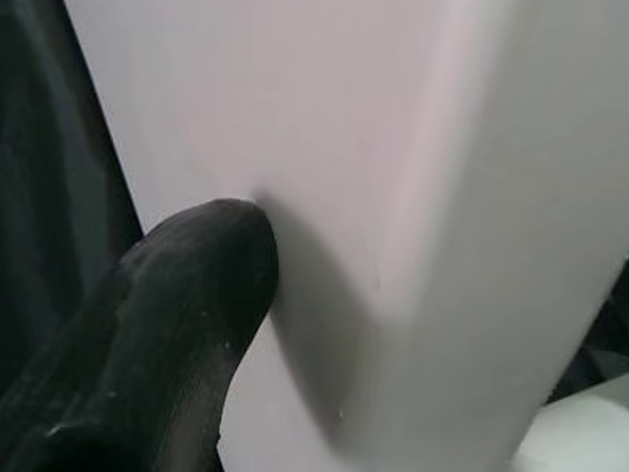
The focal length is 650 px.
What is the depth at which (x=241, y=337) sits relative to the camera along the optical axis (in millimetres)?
87

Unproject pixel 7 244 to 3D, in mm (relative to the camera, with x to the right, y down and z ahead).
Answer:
(-109, 3, 245)

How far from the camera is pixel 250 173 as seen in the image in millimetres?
108

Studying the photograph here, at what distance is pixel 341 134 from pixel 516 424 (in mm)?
51

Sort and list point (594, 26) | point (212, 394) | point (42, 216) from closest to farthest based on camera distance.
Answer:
1. point (594, 26)
2. point (212, 394)
3. point (42, 216)

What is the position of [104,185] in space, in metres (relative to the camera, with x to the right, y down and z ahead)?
(-0.085, -0.021, 0.273)

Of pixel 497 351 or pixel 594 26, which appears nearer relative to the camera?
pixel 594 26

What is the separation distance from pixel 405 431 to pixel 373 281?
26mm

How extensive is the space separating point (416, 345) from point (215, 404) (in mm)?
25

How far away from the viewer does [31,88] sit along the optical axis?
0.318 m

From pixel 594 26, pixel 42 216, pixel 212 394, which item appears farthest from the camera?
pixel 42 216

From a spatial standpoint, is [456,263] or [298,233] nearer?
[456,263]

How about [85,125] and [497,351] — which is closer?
[497,351]

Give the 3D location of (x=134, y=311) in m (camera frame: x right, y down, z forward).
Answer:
(-0.018, 0.007, 0.067)

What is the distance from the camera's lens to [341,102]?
0.249ft

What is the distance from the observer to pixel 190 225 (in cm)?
8.3

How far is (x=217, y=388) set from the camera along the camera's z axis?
7.9cm

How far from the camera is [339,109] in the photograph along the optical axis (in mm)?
77

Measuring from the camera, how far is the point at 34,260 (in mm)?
241

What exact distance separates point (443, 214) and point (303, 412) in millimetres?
52

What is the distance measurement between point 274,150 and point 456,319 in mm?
39

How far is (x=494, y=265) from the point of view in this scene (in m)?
0.071

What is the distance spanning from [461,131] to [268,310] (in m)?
0.049
